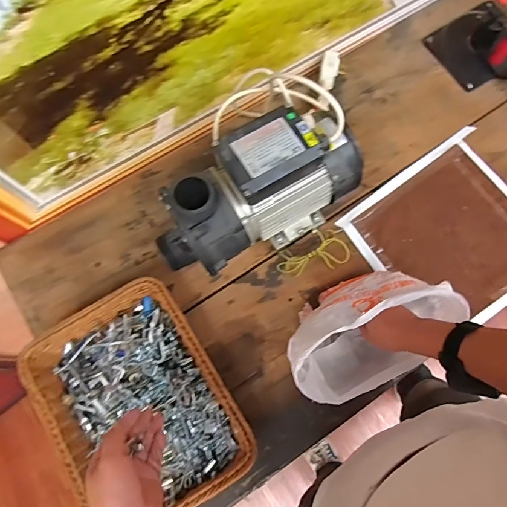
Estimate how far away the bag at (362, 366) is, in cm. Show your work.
Edges: (292, 378), (465, 298)
True size ≈ 29.2 cm
Apparent size = √((465 - 292)² + (378 - 298)²) = 191 px
Focal length ≈ 400 px
Distance from the camera = focal length · true size / apparent size = 400 · 29.2 / 191 = 61.2 cm
